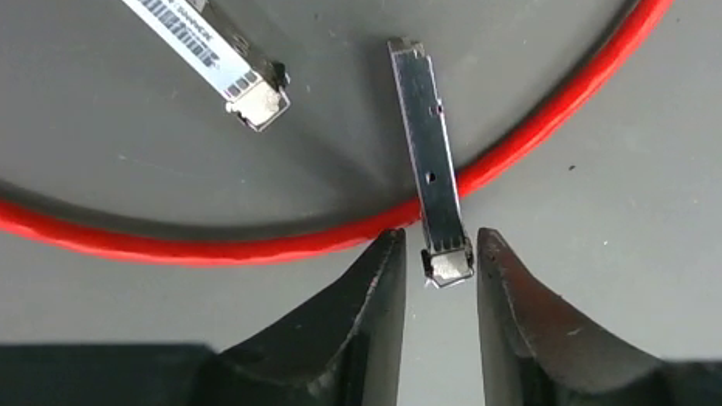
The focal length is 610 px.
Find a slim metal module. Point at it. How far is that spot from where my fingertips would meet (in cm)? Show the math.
Where the fingertips would meet: at (439, 245), depth ≈ 14.9 cm
Slim metal module: at (425, 127), depth ≈ 13.4 cm
Forward = object depth − fingertip depth = 13.4 − 14.9 = -1.5 cm
Right of the fingertips ≈ -0.3 cm
Down from the fingertips ≈ -2.8 cm
Total distance = √(forward² + right² + down²) = √((-1.5)² + (-0.3)² + (-2.8)²) = 3.2 cm
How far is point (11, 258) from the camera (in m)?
0.141
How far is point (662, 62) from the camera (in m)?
0.150
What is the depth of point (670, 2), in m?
0.137
